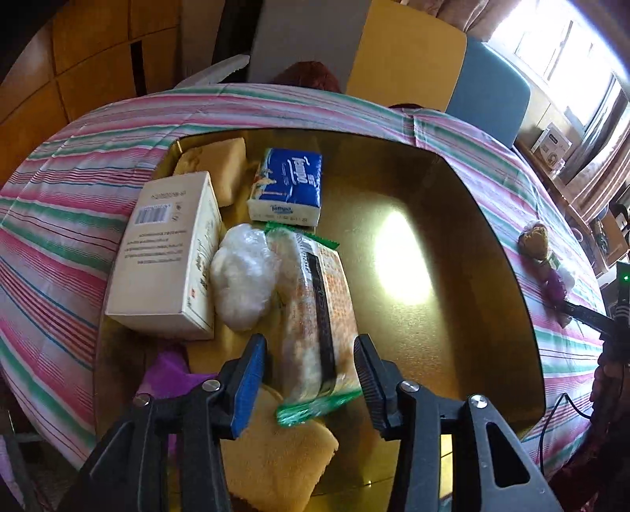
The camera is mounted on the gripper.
After turning the picture upside down, would the white plastic wad end up nearer the top edge than the purple packet at 169,370?
Answer:
no
To blur out the part of the gold-lined tray at 433,205 for privacy, which half of the image can stay sharp, left or right?
Answer:
left
False or true: from the camera, it is false that the purple packet at 169,370 is right of the blue tissue pack?
Answer:
true
If you moved straight from the lens to each object at the same pace, which trip, to the purple packet at 169,370 or the blue tissue pack, would be slower?
Answer:
the blue tissue pack
If the blue tissue pack and the long cracker packet at 315,315 swapped places, would the blue tissue pack look smaller to the camera afterward?
Answer:
no
If a person described the blue tissue pack as being to the left of the purple packet at 169,370 here, did they make an error?
Answer:
yes
